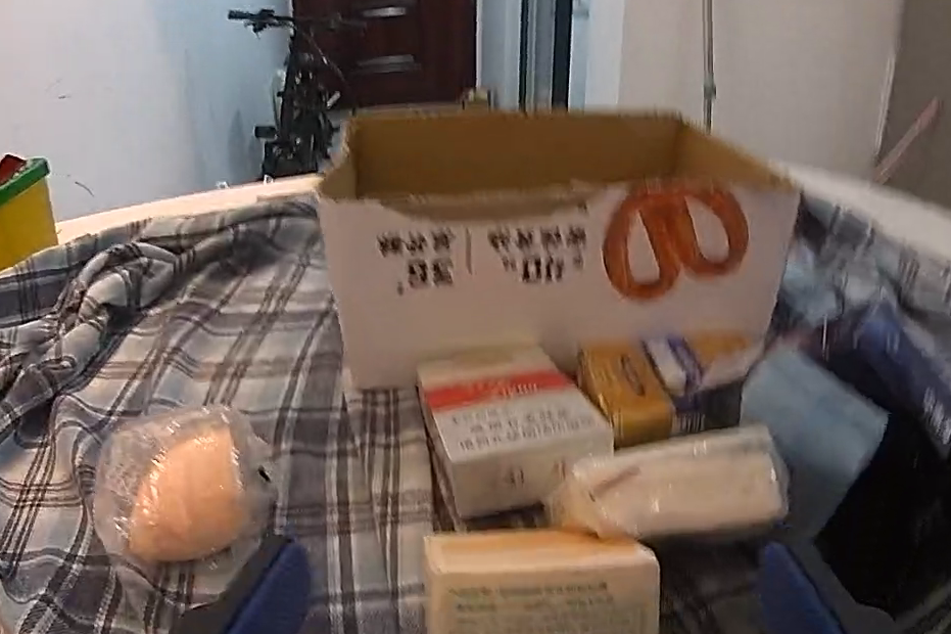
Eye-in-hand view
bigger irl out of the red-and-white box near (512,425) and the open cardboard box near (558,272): the open cardboard box
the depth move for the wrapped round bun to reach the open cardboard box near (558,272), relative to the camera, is farther
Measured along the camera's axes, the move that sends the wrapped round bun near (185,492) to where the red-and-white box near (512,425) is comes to 11 cm right, 2 cm up and 3 cm forward.
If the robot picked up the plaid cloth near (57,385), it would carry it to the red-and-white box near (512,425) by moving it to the right in the frame.
